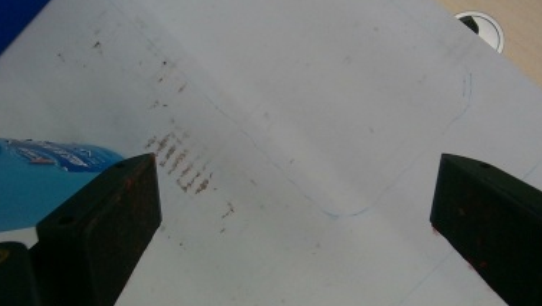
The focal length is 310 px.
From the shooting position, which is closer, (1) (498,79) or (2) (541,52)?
(1) (498,79)

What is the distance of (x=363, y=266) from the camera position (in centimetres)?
31.4

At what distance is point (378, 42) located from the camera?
331 mm

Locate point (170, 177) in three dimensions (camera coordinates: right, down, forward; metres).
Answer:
(-0.110, 0.027, 0.338)

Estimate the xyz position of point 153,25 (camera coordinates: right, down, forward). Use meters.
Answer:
(-0.135, -0.147, 0.353)

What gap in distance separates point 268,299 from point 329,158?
15.8 centimetres

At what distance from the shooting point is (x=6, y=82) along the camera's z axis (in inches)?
14.29

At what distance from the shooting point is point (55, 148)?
25.7 cm

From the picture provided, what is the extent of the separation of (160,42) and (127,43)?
0.040 metres

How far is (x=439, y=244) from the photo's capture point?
31.0 cm

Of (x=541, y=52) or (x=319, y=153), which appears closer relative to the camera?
(x=319, y=153)

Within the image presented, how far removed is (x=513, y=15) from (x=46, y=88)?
54.4cm

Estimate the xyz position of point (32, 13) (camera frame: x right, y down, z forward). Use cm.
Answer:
(-28.1, -16.4, 35.7)

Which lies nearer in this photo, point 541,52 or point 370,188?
point 370,188

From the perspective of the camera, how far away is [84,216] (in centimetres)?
6.2

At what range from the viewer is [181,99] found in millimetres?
343

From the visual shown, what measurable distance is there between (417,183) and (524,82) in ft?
0.490

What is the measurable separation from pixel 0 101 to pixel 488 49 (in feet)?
1.805

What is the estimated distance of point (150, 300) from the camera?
0.330 meters

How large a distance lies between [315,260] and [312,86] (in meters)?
0.180

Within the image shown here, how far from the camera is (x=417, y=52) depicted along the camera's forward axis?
328mm
